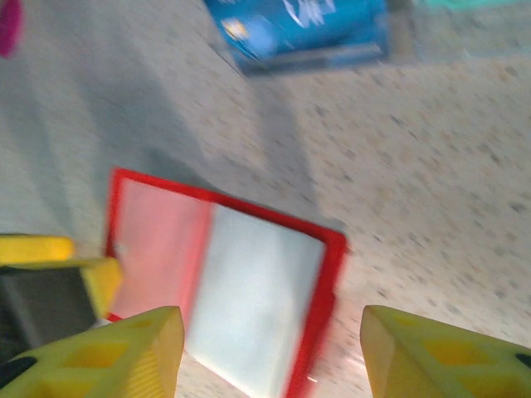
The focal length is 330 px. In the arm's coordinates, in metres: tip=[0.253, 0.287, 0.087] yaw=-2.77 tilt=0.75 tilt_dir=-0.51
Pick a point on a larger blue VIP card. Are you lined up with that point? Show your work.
Larger blue VIP card: pixel (262, 31)
Spot straight below the gripper: (352, 284)
Error right in the picture ≈ -0.031 m
Error up in the picture ≈ 0.127 m
Picture right, in the arm's axes = (cos(yaw), sin(yaw)) = (cos(-2.77), sin(-2.77)) = (-0.932, -0.363)
Picture up, in the arm's axes = (-sin(yaw), cos(yaw)) = (0.363, -0.932)
Move = error right × picture right + error up × picture up = -0.031 × (-0.932, -0.363) + 0.127 × (0.363, -0.932) = (0.075, -0.107) m
Target = tip + move = (0.253, 0.287) + (0.075, -0.107) = (0.328, 0.180) m
Length of the move = √(0.075² + (-0.107)²) = 0.131 m
Lined up (within 0.02 m)? 0.131 ≥ 0.02, so no
